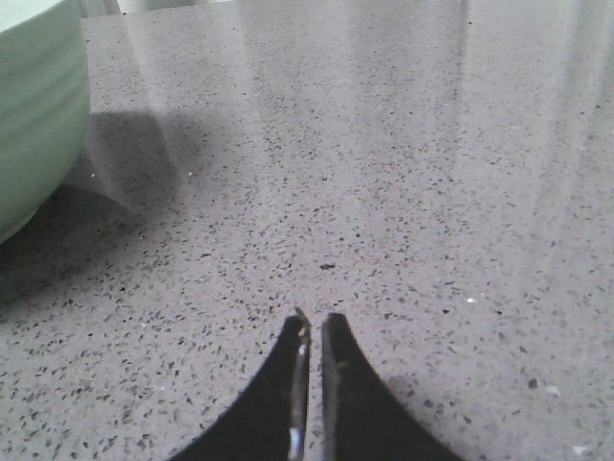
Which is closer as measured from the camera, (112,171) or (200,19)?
(112,171)

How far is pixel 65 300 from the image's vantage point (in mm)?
194

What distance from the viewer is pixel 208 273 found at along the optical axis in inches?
7.76

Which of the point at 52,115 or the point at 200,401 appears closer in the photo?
the point at 200,401

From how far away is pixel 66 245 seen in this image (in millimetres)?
223

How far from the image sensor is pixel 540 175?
22.4 cm

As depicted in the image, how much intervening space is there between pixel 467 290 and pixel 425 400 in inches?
1.91

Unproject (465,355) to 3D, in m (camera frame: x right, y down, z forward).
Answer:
(0.050, 0.044, 0.152)

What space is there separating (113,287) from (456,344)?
137mm

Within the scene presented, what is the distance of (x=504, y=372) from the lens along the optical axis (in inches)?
5.76

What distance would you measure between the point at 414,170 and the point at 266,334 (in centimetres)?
12.0

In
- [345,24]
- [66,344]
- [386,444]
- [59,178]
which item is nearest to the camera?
[386,444]

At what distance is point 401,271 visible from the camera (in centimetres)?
18.5

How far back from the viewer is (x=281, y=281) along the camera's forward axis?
18.8 cm

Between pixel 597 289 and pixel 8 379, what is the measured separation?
0.686 ft

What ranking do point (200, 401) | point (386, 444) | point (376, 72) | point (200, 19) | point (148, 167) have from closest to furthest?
point (386, 444), point (200, 401), point (148, 167), point (376, 72), point (200, 19)

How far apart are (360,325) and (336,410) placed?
92 mm

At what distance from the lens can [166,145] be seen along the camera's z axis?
295 millimetres

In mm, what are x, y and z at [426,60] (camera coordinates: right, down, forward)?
(88, -122, 360)

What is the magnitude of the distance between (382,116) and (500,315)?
0.163 metres

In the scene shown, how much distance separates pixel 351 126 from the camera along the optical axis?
0.287m

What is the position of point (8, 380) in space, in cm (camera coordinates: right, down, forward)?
(-10.5, 5.6, 16.5)

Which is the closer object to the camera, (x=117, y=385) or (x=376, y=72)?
(x=117, y=385)
